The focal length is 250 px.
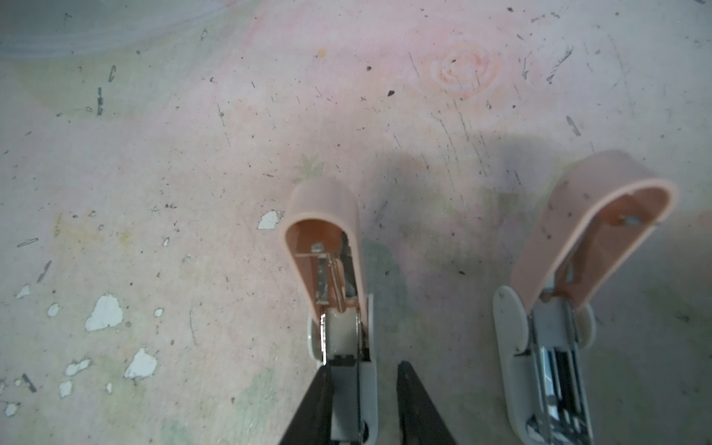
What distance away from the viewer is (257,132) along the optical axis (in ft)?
0.497

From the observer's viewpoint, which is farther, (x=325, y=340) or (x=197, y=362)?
(x=197, y=362)

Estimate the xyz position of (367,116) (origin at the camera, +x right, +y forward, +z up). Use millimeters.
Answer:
(3, 148, 64)

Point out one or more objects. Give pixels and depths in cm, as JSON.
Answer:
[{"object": "flat grey strip", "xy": [346, 400], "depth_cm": 9.8}]

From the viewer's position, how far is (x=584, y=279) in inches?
3.67

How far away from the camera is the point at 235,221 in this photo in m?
0.141

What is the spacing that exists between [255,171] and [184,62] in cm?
9.4

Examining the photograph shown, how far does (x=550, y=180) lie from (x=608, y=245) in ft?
0.203

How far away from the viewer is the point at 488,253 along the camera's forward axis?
0.128 metres

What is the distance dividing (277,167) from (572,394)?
0.170m

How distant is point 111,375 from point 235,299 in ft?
0.239

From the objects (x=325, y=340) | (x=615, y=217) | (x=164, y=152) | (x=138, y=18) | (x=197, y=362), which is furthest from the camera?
(x=138, y=18)

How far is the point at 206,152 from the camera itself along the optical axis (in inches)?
5.97

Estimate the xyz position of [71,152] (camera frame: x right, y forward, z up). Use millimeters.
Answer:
(-184, 159, 48)

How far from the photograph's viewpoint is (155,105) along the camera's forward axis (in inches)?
6.34

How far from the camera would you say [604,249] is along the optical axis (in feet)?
0.273

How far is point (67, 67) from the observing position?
173 mm

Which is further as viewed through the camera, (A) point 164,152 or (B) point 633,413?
(A) point 164,152
